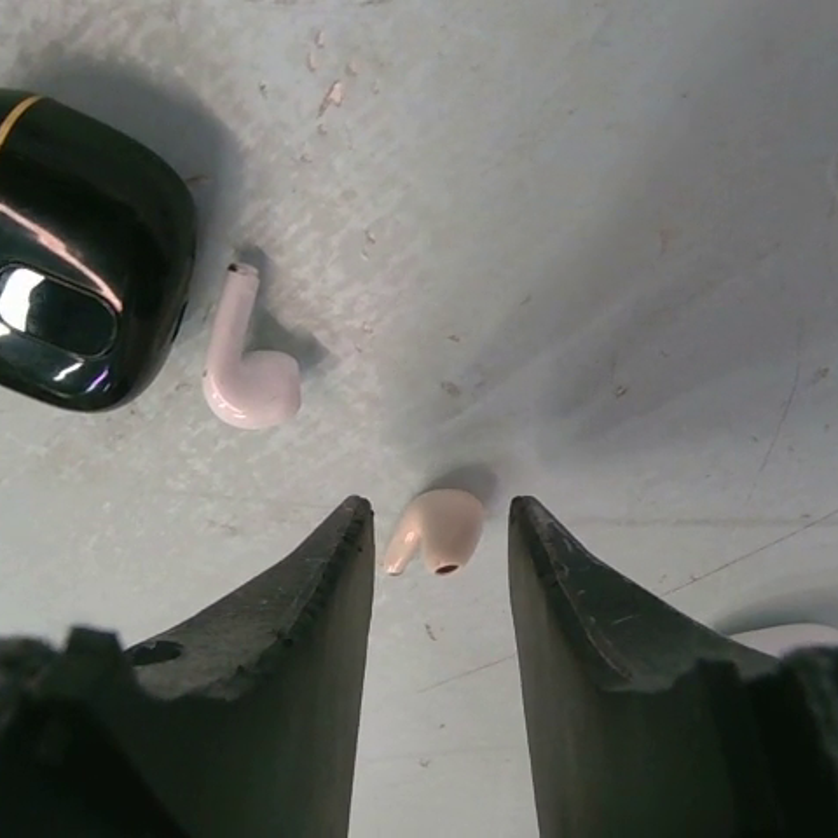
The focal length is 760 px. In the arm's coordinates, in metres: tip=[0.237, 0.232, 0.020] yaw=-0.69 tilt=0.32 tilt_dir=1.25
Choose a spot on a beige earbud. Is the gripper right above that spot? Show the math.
Beige earbud: pixel (437, 531)
Where the gripper would land: (446, 464)
Offset right in the image ≈ -0.001 m
Offset up in the image ≈ -0.010 m
Image right, in the arm's axes = (cos(yaw), sin(yaw)) = (cos(-0.69), sin(-0.69)) = (0.771, -0.637)
Image up, in the arm's axes = (-sin(yaw), cos(yaw)) = (0.637, 0.771)
Move = offset right × image right + offset up × image up = -0.001 × (0.771, -0.637) + (-0.010) × (0.637, 0.771) = (-0.007, -0.007) m
Goal = tip + move = (0.237, 0.232) + (-0.007, -0.007) = (0.230, 0.225) m
Distance to move = √((-0.007)² + (-0.007)²) = 0.010 m
Lined up (within 0.02 m)? 0.010 < 0.02, so yes
